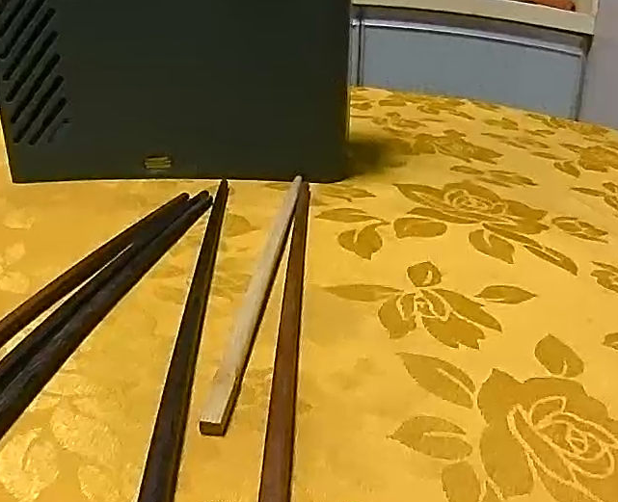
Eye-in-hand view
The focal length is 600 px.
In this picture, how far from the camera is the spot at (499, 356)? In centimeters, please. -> 19cm.
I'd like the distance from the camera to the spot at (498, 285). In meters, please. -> 0.23m.
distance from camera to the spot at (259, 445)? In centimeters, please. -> 15cm.
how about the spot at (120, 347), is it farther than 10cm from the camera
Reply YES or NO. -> YES.
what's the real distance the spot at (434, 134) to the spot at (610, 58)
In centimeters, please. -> 57cm.
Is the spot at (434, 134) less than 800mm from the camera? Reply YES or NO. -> YES.
